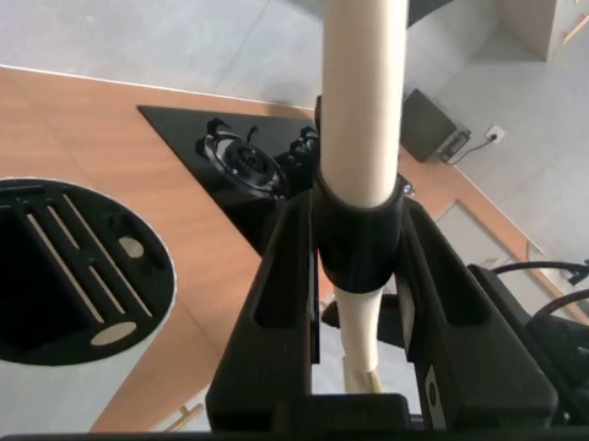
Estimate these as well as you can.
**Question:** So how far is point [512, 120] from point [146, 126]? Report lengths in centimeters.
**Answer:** 143.4 centimeters

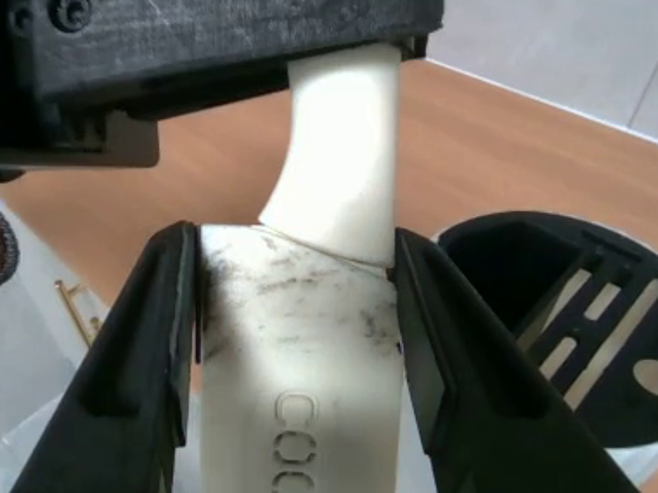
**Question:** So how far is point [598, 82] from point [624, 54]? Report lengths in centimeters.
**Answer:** 4.4 centimeters

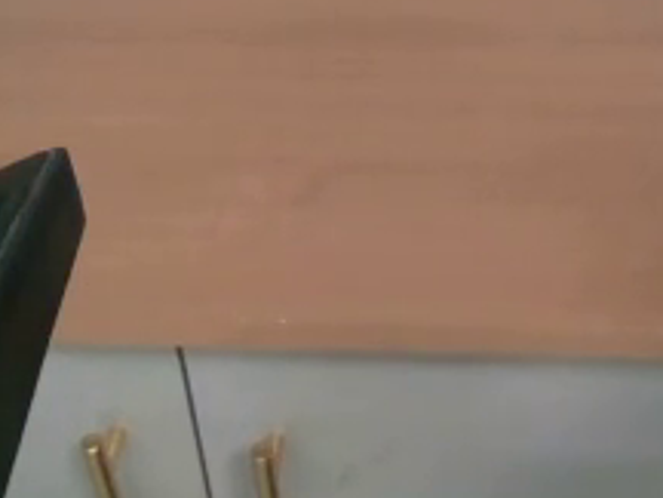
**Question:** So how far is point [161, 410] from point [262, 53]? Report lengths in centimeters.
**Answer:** 23.3 centimeters

